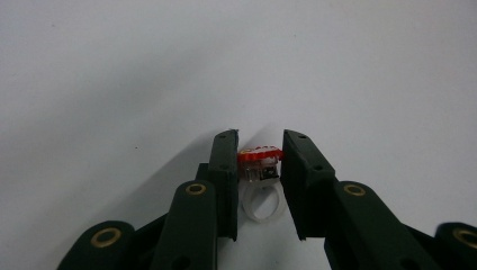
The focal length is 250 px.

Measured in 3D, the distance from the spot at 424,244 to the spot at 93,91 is 13.7 centimetres.
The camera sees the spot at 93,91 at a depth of 11.6 centimetres.
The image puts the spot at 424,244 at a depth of 6.1 centimetres.
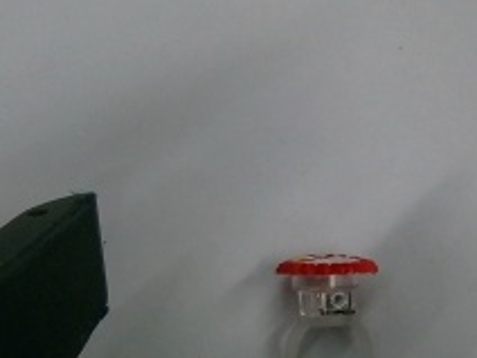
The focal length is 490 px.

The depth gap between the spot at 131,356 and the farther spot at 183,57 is 3.4 centimetres.
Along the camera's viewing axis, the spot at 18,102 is 14.3 centimetres out.
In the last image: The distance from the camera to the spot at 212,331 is 12.5 centimetres.
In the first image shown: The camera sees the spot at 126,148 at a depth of 11.2 centimetres.
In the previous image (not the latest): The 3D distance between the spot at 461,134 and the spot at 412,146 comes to 4.4 centimetres.
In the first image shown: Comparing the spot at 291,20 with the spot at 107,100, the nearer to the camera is the spot at 107,100.
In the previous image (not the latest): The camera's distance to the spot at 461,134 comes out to 16.2 centimetres.
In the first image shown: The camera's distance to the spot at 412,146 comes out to 15.0 centimetres.
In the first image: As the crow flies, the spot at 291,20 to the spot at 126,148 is 12.7 centimetres.
